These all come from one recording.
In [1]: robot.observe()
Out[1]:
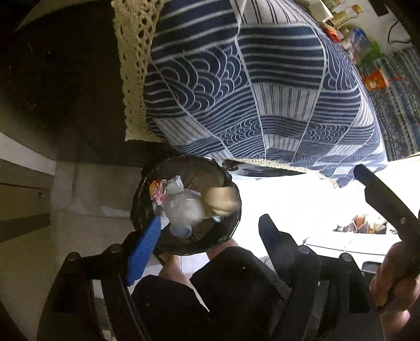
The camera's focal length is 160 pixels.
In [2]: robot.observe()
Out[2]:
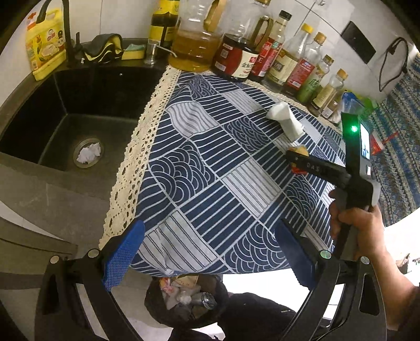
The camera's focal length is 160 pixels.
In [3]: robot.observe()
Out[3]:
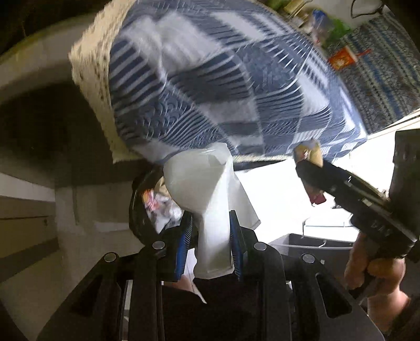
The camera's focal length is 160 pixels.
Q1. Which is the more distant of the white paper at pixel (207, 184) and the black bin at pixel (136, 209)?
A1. The black bin.

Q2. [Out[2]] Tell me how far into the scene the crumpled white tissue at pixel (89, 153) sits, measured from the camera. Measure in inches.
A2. 14.2 inches.

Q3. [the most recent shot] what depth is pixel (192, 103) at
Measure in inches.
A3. 7.3 inches.

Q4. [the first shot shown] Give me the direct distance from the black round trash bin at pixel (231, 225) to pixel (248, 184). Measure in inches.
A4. 26.6 inches.

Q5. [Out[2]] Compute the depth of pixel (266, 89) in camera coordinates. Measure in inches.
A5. 15.8 inches.

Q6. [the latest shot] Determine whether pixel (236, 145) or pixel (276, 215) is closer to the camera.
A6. Pixel (236, 145).

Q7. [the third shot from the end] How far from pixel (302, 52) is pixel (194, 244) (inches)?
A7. 16.5 inches.

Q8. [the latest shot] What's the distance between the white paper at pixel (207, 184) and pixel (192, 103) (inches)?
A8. 5.2 inches.

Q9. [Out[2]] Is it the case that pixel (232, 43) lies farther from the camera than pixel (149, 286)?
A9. No.

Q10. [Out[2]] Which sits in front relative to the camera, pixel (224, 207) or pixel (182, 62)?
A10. Pixel (224, 207).

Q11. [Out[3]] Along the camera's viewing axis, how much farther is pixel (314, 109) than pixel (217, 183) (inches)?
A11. 4.3 inches.

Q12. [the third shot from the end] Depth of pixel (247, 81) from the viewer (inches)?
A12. 5.5 inches.

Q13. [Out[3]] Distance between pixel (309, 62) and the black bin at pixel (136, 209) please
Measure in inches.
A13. 20.8 inches.

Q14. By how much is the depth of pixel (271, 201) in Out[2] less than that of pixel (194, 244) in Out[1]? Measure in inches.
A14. 6.1 inches.

